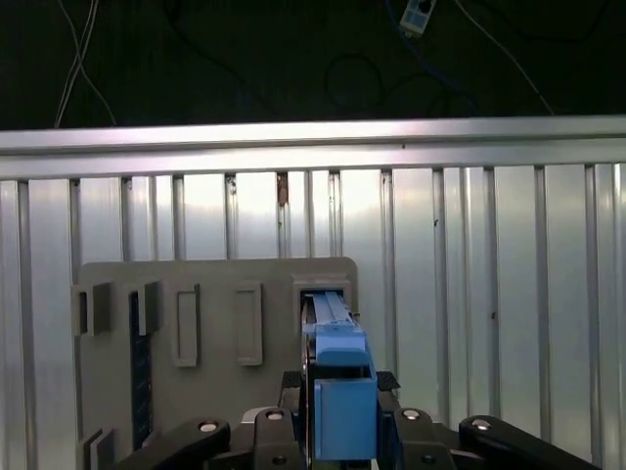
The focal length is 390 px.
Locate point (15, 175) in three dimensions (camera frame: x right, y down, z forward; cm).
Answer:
(-22.7, -4.9, 29.5)

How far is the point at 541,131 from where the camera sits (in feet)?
0.970

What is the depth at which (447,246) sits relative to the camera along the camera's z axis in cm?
29.9

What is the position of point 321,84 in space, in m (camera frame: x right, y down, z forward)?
(0.031, -0.452, 1.134)

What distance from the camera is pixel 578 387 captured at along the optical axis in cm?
29.9

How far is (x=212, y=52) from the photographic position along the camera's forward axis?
3.716 ft

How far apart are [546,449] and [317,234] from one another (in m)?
0.215

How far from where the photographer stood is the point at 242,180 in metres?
0.297

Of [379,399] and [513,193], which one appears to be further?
[513,193]

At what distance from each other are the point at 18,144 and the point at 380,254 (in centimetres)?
29.0

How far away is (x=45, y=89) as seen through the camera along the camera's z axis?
113.0cm

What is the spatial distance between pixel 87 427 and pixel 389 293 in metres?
0.251

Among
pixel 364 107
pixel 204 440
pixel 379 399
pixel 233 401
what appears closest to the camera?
pixel 204 440

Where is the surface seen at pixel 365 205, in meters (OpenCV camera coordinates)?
(0.042, -0.026, 0.299)

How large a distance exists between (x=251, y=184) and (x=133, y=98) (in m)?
1.033

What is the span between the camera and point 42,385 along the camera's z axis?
29.5 centimetres

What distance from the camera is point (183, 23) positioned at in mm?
1131

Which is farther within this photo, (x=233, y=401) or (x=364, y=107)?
(x=364, y=107)

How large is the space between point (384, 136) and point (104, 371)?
10.88 inches

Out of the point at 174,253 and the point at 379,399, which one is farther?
the point at 174,253

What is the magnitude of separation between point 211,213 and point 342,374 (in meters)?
0.195

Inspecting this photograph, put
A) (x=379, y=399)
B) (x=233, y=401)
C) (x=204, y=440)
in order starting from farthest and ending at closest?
1. (x=233, y=401)
2. (x=379, y=399)
3. (x=204, y=440)

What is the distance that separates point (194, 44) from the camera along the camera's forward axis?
1132mm
